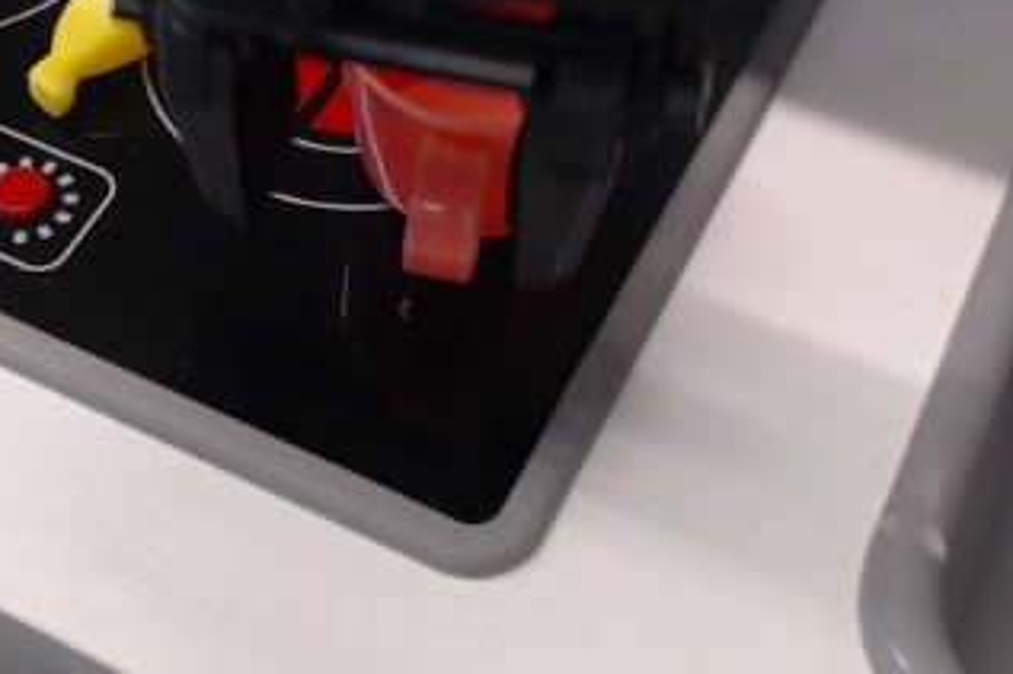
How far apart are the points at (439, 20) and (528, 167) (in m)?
0.028
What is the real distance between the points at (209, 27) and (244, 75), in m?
0.014
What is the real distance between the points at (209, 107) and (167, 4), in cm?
2.0
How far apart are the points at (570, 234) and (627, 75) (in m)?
0.033
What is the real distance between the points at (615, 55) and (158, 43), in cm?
7.5
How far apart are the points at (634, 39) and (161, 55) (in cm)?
7.8
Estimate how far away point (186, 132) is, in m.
0.337
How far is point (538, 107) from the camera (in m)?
0.303
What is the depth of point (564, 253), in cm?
32.5
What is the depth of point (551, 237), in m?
0.323
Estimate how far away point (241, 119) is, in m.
0.334
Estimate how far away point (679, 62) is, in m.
0.302
